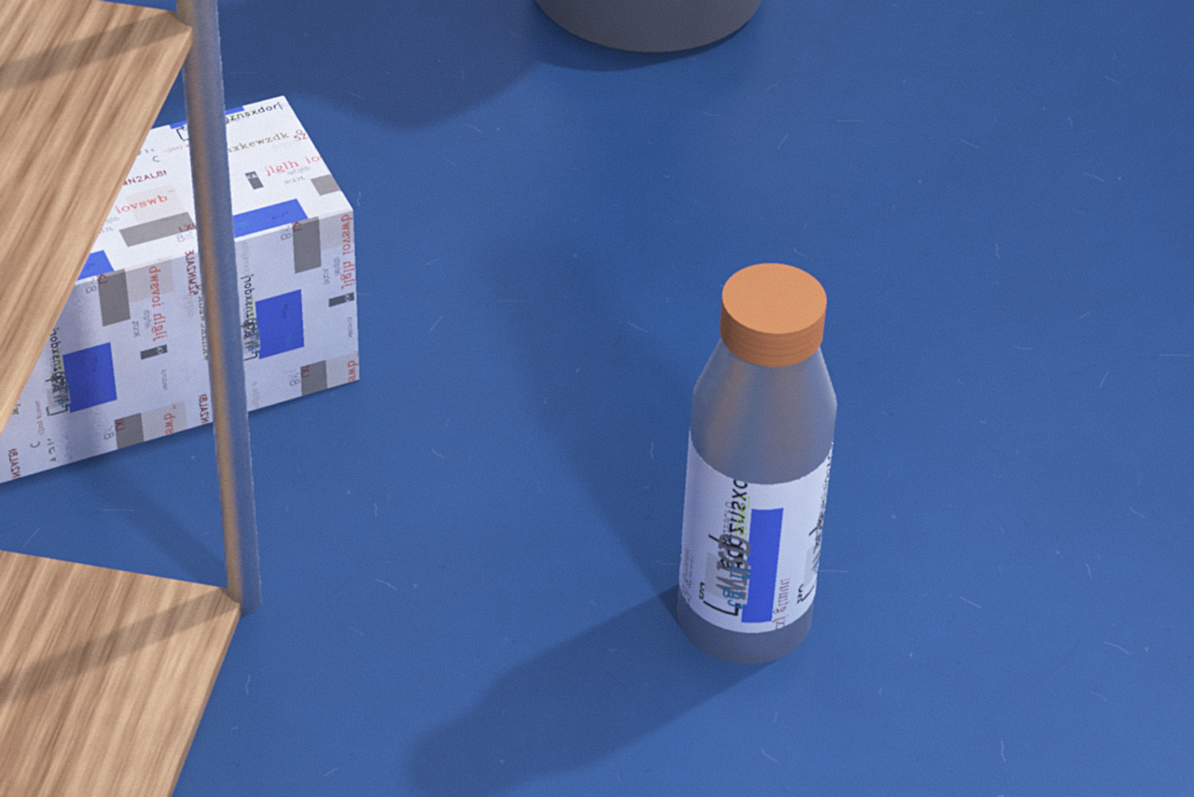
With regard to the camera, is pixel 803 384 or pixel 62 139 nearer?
pixel 62 139

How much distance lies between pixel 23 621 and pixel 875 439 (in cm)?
29.0

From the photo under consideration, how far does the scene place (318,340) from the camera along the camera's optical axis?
39.05 inches

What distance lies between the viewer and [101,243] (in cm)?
94.3

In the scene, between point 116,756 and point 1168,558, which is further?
point 1168,558

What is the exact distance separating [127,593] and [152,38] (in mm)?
228

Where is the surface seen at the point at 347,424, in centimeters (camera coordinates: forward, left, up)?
(99.8, 8.4, -0.9)

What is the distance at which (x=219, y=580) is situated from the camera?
0.945 meters

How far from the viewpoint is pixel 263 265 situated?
3.146 feet

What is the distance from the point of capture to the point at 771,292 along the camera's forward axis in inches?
33.43

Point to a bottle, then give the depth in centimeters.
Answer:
[757, 470], 86.6 centimeters

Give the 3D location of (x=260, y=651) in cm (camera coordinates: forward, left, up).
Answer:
(92.4, 10.5, -7.9)

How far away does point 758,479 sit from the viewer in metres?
0.869

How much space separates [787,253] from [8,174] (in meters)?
0.400

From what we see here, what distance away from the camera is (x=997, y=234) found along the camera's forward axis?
107.8 centimetres

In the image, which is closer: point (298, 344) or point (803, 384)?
point (803, 384)

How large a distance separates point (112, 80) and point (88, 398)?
22.7 cm

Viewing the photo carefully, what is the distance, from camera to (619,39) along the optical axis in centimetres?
114.2
